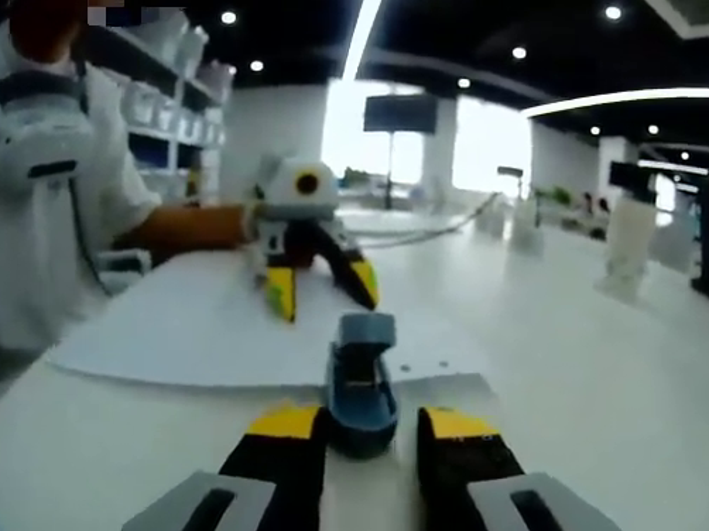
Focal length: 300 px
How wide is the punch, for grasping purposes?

25 mm

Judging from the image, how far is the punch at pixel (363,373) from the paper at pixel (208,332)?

138 mm

